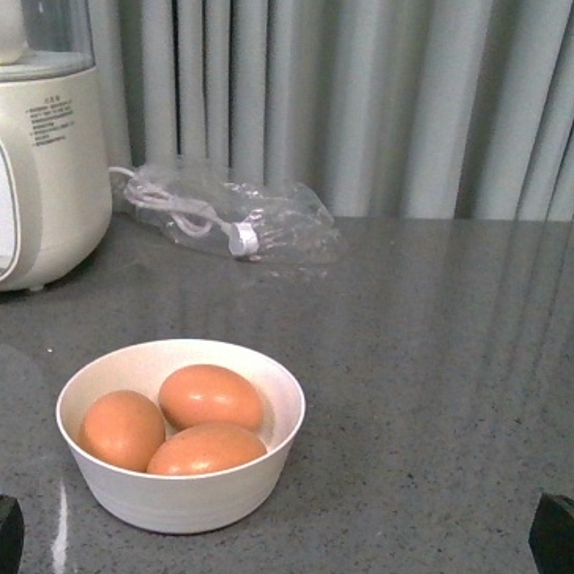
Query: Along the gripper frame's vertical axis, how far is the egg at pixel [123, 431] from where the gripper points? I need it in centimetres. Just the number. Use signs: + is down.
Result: 10.2
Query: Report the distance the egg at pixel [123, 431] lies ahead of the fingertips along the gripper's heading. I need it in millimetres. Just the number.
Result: 166
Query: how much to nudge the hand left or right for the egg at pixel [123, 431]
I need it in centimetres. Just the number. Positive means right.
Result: -5.1
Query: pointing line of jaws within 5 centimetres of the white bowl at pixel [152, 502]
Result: No.
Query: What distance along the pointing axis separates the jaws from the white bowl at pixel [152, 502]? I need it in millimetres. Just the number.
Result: 130
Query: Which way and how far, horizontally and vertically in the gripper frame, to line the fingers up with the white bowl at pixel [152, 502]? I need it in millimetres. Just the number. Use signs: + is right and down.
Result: [-35, 114]
